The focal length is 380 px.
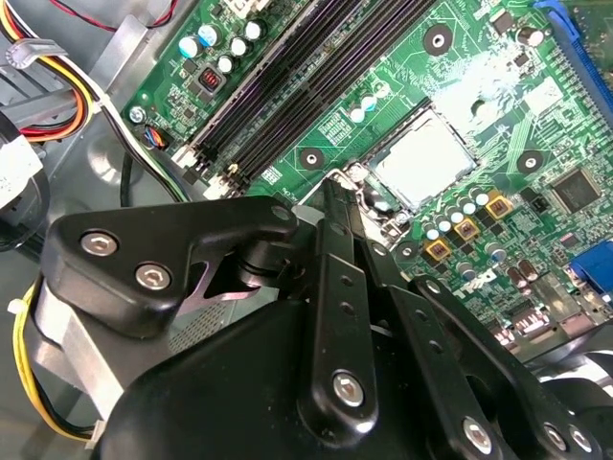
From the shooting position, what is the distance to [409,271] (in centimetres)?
22.0

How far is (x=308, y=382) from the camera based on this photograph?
0.063 m

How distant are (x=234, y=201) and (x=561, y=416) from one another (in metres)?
0.097

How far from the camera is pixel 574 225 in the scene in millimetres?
200

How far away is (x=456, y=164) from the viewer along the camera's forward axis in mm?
180

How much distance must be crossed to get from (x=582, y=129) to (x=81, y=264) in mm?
207

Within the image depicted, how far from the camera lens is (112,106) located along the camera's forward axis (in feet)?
0.555

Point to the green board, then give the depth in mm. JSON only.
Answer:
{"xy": [298, 168], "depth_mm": 191}

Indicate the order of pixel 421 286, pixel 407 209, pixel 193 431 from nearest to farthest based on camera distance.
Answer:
pixel 193 431 → pixel 421 286 → pixel 407 209

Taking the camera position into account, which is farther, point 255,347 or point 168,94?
point 168,94

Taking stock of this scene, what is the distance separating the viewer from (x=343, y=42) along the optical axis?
0.158 metres

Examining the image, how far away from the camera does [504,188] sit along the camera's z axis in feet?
0.627

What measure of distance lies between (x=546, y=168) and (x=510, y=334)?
10.8 centimetres

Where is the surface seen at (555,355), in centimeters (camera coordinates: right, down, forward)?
(11.6, 5.9, 17.5)

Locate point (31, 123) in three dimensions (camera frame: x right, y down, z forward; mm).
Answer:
(-99, -38, 135)

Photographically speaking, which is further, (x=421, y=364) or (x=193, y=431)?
(x=421, y=364)

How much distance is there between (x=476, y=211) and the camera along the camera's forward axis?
19.8 centimetres

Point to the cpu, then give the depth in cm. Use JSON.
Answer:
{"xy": [421, 154], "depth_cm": 17.9}

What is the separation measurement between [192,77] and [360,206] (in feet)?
0.328
